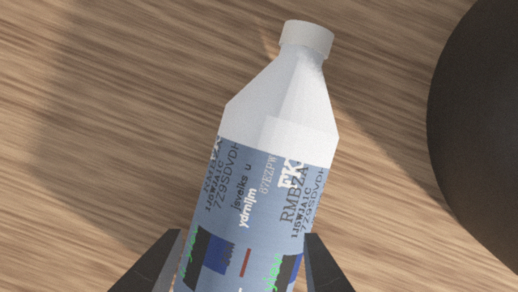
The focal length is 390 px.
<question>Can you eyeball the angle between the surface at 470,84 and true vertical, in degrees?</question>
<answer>About 5°.</answer>
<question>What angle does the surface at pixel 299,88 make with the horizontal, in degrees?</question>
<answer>About 31°.</answer>
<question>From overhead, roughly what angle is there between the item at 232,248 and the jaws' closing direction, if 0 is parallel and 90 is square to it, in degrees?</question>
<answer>About 75°.</answer>
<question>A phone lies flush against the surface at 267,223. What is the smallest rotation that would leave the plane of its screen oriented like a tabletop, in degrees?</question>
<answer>About 8°.</answer>
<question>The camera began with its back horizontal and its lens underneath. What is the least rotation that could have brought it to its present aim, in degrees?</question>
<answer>About 3°.</answer>
